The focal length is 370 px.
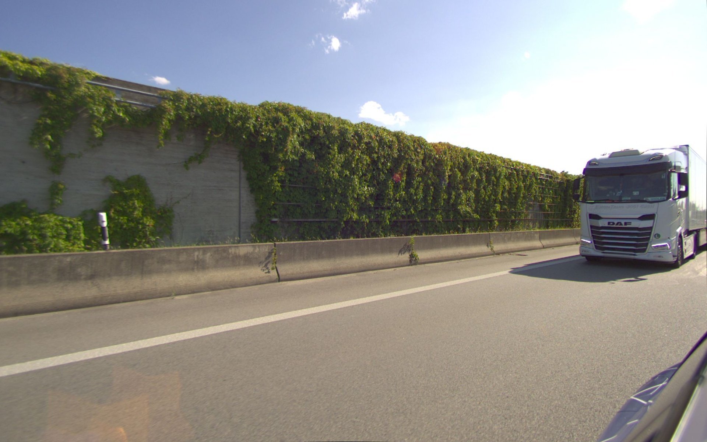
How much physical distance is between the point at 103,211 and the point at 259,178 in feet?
12.3

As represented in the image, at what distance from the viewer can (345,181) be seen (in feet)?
38.7

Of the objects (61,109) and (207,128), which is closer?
(61,109)

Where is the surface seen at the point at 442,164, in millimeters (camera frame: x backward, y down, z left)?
(-15724, -2186, -4016)

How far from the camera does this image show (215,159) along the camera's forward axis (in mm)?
9616

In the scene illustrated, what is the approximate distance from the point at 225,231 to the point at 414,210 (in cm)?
732

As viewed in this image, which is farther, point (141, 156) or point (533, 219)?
point (533, 219)

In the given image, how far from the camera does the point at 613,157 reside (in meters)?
11.9

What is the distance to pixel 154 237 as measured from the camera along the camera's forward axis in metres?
8.40

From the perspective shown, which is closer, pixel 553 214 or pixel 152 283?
pixel 152 283

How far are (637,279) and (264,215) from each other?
9.66m

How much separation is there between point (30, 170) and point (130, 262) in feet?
9.68

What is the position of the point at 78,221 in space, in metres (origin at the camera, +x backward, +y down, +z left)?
(-7.65, 0.10, 5.66)

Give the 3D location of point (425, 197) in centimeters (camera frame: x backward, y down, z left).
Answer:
(-1494, -76, -315)

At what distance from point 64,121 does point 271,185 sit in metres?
4.73

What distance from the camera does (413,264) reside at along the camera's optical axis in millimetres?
11527

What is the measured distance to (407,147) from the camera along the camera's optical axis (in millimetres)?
13763

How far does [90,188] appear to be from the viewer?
25.9 feet

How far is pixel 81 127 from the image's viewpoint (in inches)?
305

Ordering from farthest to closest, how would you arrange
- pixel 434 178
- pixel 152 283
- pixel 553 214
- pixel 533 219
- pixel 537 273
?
pixel 553 214, pixel 533 219, pixel 434 178, pixel 537 273, pixel 152 283

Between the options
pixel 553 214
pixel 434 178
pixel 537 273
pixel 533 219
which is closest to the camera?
pixel 537 273

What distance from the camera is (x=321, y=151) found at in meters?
11.2

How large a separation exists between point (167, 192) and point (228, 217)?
162cm
